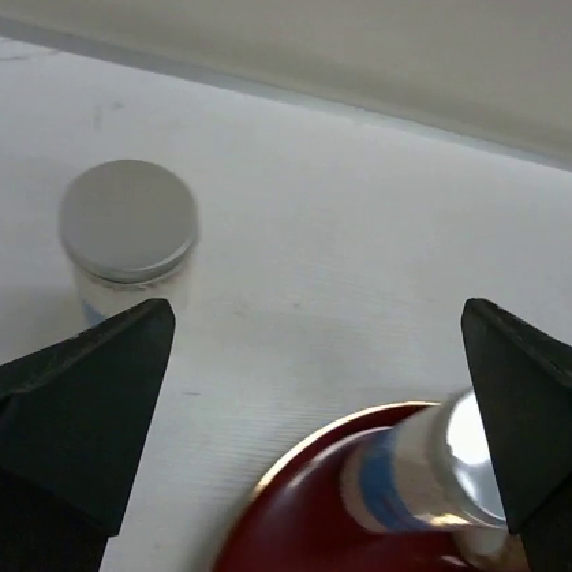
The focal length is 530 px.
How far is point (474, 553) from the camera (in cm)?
33.6
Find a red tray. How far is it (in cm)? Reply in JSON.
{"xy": [295, 527], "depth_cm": 32.7}
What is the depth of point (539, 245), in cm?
50.7
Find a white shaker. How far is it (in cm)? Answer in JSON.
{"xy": [129, 213], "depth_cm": 23.2}
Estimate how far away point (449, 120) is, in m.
0.55
